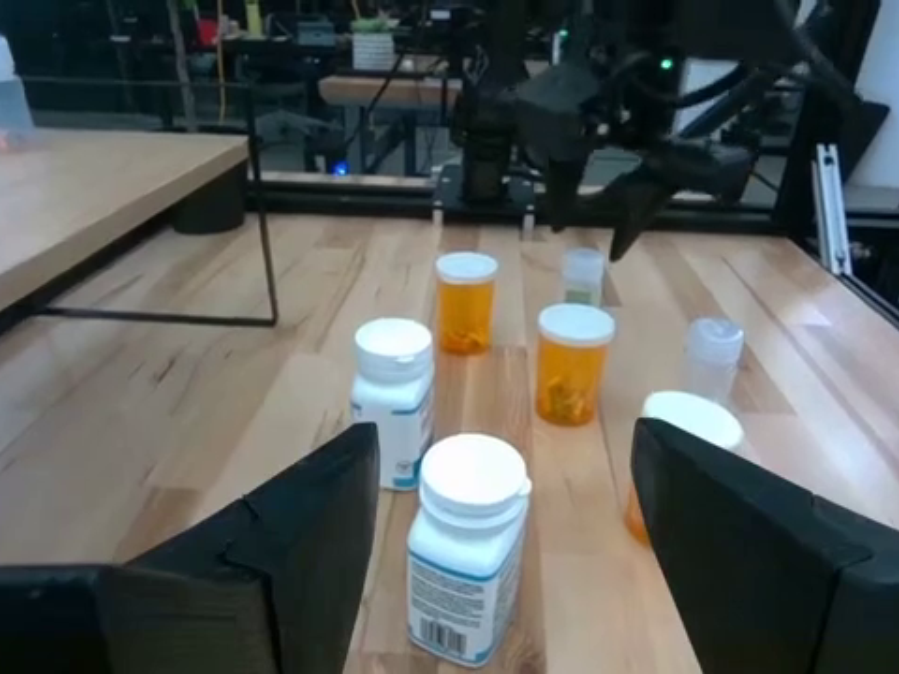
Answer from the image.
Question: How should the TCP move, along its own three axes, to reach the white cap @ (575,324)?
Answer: right by 0.064 m, down by 0.059 m and forward by 0.249 m

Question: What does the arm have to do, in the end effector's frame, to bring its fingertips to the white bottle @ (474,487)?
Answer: left by 0.002 m, down by 0.066 m and forward by 0.087 m

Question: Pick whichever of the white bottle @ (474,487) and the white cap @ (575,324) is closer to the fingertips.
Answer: the white bottle

